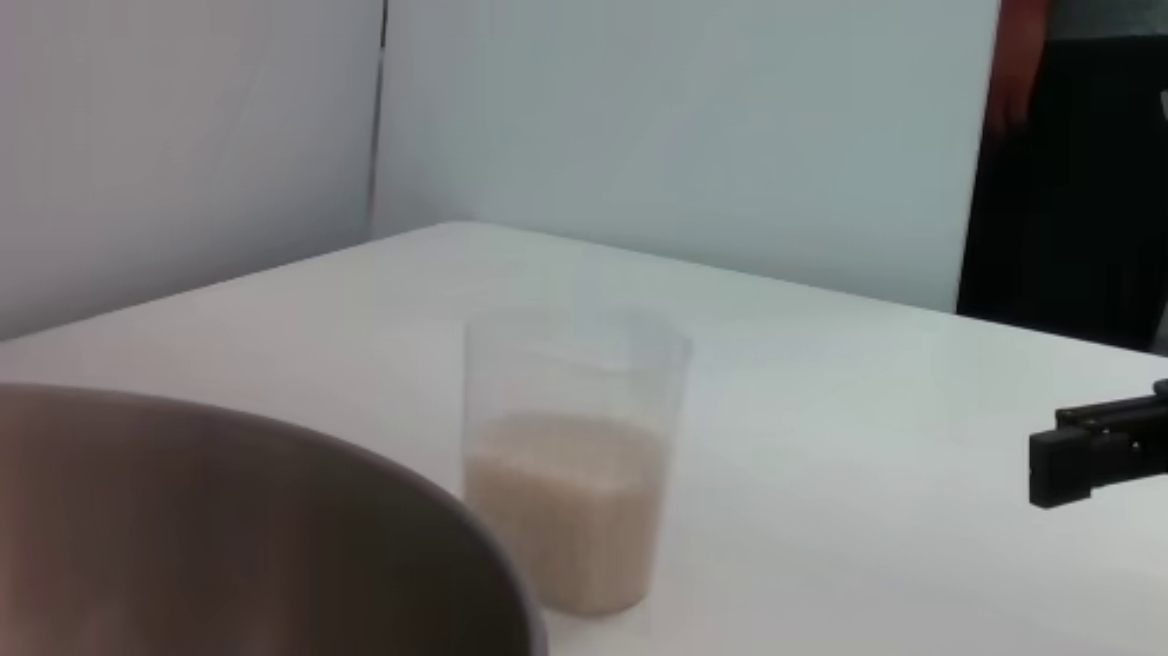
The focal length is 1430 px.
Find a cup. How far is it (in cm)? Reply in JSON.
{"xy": [572, 391], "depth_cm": 39.2}
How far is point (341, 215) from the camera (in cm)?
90.7
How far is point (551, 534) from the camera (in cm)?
40.6
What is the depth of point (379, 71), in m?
0.93
